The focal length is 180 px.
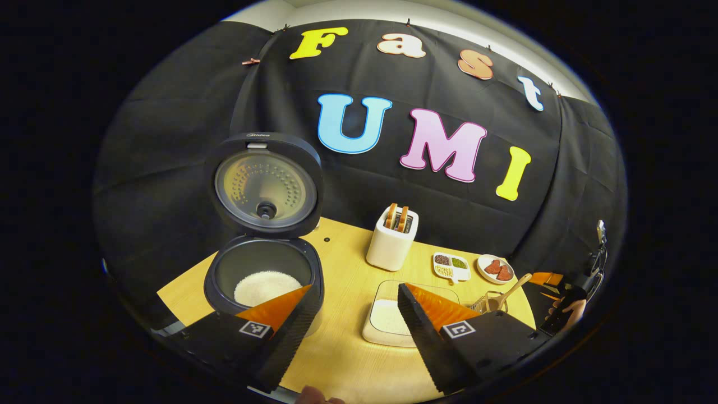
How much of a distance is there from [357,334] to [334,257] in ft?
1.01

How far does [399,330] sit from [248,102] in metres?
1.23

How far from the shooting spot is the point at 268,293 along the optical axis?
300 mm

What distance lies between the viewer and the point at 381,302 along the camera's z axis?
390 millimetres

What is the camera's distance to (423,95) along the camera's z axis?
57.9cm

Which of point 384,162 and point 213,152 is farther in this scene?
point 384,162

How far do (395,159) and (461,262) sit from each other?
21.68 inches

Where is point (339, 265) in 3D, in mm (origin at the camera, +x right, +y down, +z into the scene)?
(-60, 212, 539)

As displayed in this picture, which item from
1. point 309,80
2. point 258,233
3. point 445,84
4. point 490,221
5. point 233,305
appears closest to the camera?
point 233,305

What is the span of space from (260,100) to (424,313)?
3.510 feet

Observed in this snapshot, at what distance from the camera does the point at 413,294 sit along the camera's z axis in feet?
0.38

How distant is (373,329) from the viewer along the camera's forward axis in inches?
10.81

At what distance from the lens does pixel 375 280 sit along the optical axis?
0.50 m

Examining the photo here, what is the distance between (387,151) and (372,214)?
0.33 metres

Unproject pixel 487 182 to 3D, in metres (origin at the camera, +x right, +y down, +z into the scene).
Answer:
(0.592, -0.125, 0.657)

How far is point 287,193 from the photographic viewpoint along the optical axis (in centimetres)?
31.9

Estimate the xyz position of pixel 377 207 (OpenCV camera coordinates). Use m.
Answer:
(0.088, 0.008, 0.793)

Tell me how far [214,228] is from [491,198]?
1440mm

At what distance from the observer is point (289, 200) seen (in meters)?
0.33

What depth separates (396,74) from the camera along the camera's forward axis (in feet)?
1.84

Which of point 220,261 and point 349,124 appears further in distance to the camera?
point 349,124

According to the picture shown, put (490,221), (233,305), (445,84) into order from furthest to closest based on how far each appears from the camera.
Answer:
(490,221) → (445,84) → (233,305)

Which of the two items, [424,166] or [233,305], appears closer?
[233,305]
